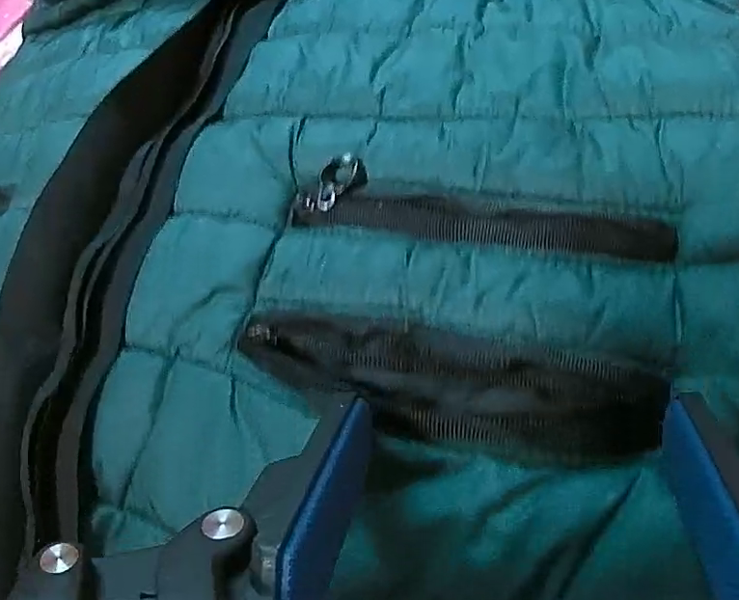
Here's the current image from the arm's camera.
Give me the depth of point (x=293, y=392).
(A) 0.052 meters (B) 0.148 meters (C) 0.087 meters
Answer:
B
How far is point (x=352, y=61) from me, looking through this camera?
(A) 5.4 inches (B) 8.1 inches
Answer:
B
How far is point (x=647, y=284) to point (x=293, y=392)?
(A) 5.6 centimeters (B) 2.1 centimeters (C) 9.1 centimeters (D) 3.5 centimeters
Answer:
C
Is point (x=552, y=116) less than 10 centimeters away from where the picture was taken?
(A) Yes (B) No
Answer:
B
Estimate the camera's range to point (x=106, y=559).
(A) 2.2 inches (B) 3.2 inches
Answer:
B
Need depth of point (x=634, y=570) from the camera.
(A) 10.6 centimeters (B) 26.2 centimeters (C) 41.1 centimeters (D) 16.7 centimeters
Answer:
A
